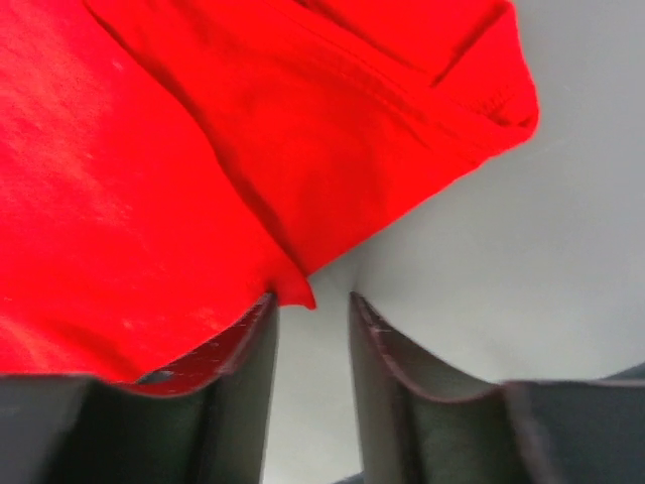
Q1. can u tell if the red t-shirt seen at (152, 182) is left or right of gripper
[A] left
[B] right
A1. [A]

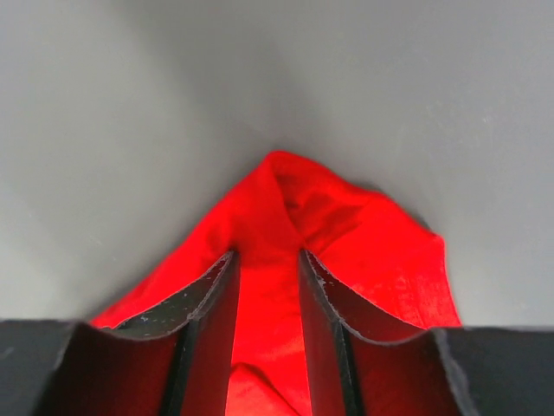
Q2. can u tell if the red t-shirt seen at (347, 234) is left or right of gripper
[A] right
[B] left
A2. [A]

